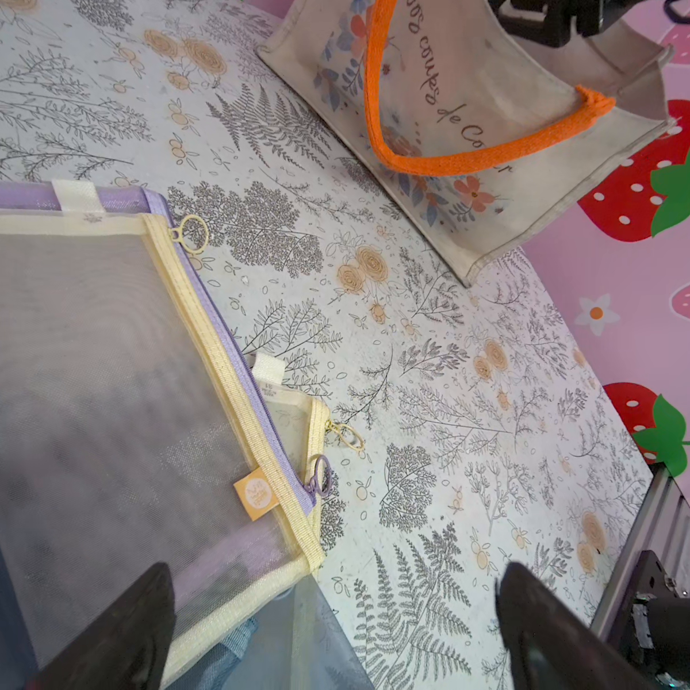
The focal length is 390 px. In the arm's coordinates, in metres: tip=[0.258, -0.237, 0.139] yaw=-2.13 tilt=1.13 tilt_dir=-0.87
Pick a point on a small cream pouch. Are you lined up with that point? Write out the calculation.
Small cream pouch: at (292, 417)
Spot straight below the gripper: (205, 599)
Offset right in the image ≈ 0.039 m
Offset up in the image ≈ 0.096 m
Image right, in the arm's axes = (cos(yaw), sin(yaw)) = (cos(-2.13), sin(-2.13)) = (-0.531, -0.848)
Image up, in the arm's axes = (-sin(yaw), cos(yaw)) = (0.848, -0.531)
Move = offset right × image right + offset up × image up = 0.039 × (-0.531, -0.848) + 0.096 × (0.848, -0.531) = (0.061, -0.084) m
New position = tip + move = (0.258, -0.237) + (0.061, -0.084) = (0.319, -0.321) m
Length of the move = √(0.061² + (-0.084)²) = 0.104 m
Lined up (within 0.02 m)? 0.104 ≥ 0.02, so no
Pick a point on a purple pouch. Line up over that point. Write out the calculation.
Purple pouch: at (0, 191)
Spot straight below the gripper: (205, 599)
Offset right in the image ≈ -0.146 m
Offset up in the image ≈ 0.178 m
Image right, in the arm's axes = (cos(yaw), sin(yaw)) = (cos(-2.13), sin(-2.13)) = (-0.531, -0.848)
Image up, in the arm's axes = (-sin(yaw), cos(yaw)) = (0.848, -0.531)
Move = offset right × image right + offset up × image up = -0.146 × (-0.531, -0.848) + 0.178 × (0.848, -0.531) = (0.228, 0.029) m
New position = tip + move = (0.258, -0.237) + (0.228, 0.029) = (0.486, -0.208) m
Length of the move = √(0.228² + 0.029²) = 0.230 m
Lined up before moving (within 0.02 m)? 0.230 ≥ 0.02, so no
